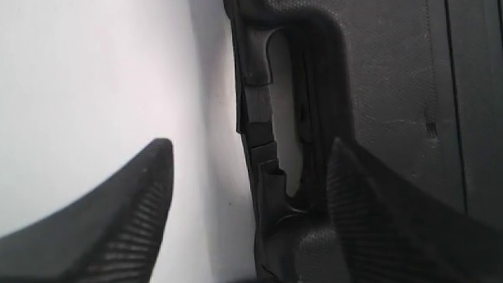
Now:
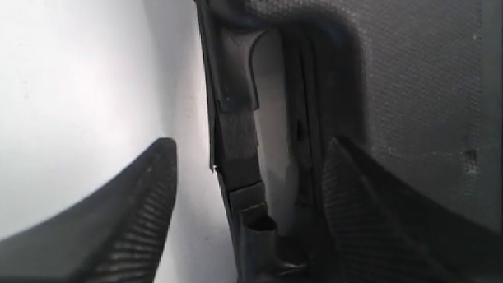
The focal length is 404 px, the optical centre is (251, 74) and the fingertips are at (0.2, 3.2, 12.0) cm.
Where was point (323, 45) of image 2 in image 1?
[317, 38]
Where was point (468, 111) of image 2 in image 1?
[426, 91]
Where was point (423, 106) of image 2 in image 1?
[390, 84]
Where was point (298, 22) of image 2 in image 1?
[299, 19]
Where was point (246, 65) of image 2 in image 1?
[264, 52]
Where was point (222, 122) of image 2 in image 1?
[246, 93]
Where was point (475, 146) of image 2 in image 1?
[433, 120]
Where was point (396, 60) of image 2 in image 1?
[368, 48]
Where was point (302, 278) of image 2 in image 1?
[304, 217]
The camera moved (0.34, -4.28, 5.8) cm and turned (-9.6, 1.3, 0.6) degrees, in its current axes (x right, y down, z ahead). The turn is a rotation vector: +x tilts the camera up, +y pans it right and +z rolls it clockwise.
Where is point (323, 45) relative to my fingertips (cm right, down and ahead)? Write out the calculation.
Match in image 1: (317, 38)
Lens distortion: small
With the camera's turn undone = (317, 38) rotated by (9.6, -1.3, -0.6) degrees = (309, -32)
Shift in y = -32 - 45 = -77 px
Pixels from centre = -32 - 74 = -106 px
Depth = (focal length * move down - pixels from centre * move ahead) / shift = (404 * (-4.28) - (-106) * 5.8) / (-77) = (-1729.12 - (-614.8)) / (-77) = -1114.32 / (-77) = 14.5 cm
Right of the camera = (x - centre x) * depth / focal length = (323 - 251) * 14.5 / 404 = 2.6 cm
Down from the camera = (y - centre y) * depth / focal length = (45 - 74) * 14.5 / 404 = -1.0 cm
Offset = (right, down, depth) - fingertips = (2.6, -1.0, 14.5) - (0.2, 3.2, 12.0) = (2.4, -4.2, 2.5) cm
Between the fingers? no
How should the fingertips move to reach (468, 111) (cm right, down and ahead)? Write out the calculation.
Match in image 1: (426, 91)
Lens distortion: small
With the camera's turn undone = (426, 91) rotated by (9.6, -1.3, -0.6) degrees = (416, 21)
Shift in y = 21 - 111 = -90 px
Pixels from centre = 21 - 74 = -53 px
Depth = (focal length * move down - pixels from centre * move ahead) / shift = (404 * (-4.28) - (-53) * 5.8) / (-90) = (-1729.12 - (-307.4)) / (-90) = -1421.72 / (-90) = 15.8 cm
Right of the camera = (x - centre x) * depth / focal length = (468 - 251) * 15.8 / 404 = 8.5 cm
Down from the camera = (y - centre y) * depth / focal length = (111 - 74) * 15.8 / 404 = 1.4 cm
Offset = (right, down, depth) - fingertips = (8.5, 1.4, 15.8) - (0.2, 3.2, 12.0) = (8.3, -1.8, 3.8) cm
Between the fingers? no
